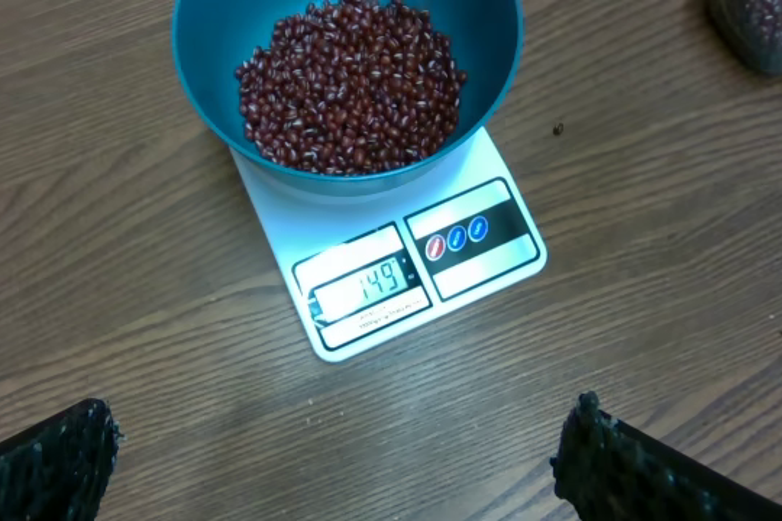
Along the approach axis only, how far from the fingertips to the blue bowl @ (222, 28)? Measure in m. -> about 0.219 metres
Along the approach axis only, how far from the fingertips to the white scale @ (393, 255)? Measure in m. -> about 0.184 metres
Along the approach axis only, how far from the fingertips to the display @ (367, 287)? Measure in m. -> about 0.173 metres
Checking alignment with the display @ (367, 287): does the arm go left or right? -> right
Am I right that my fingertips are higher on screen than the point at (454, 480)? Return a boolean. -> true
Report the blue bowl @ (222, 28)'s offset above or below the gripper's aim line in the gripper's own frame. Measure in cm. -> 7.5 centimetres up
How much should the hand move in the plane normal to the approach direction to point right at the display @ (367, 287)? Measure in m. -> 0.013 metres to the right and 0.064 metres down
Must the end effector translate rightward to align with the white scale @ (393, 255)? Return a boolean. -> true
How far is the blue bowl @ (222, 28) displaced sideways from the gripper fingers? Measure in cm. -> 6.8 centimetres to the left
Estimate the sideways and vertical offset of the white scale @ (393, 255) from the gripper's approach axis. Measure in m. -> 0.029 metres to the right and 0.048 metres down
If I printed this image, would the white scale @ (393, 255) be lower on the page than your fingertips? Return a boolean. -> false
